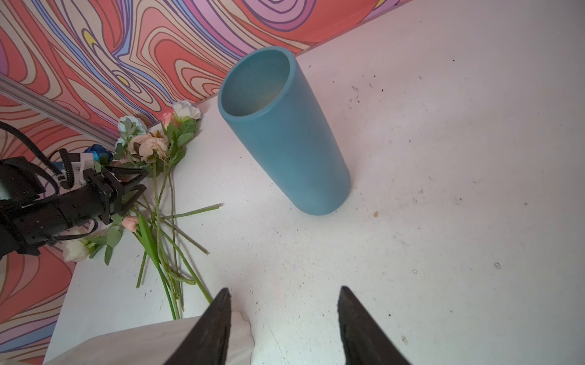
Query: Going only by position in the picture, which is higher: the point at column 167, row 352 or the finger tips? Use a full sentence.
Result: The finger tips are higher in the picture.
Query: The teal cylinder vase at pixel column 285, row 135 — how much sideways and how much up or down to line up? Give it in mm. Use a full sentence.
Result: In the plane perpendicular to the gripper's axis, the tool must move to align with the teal cylinder vase at pixel column 285, row 135 by 1 mm right and 45 mm up.
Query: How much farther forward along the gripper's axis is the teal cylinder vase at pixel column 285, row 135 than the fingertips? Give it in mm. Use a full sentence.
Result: In the gripper's forward direction, the gap from the tips to the teal cylinder vase at pixel column 285, row 135 measures 104 mm.
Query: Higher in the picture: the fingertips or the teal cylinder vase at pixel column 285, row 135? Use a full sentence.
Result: The teal cylinder vase at pixel column 285, row 135 is higher in the picture.
